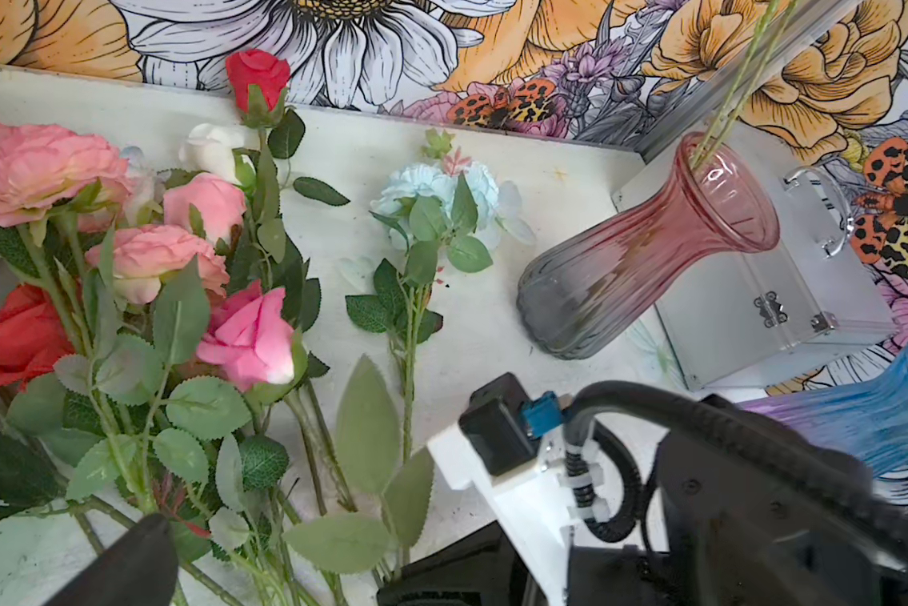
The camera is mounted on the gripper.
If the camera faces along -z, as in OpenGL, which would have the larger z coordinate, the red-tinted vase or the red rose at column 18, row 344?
The red rose.
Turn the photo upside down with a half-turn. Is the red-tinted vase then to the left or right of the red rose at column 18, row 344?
Left.
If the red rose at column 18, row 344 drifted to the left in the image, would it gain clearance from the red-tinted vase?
Yes.
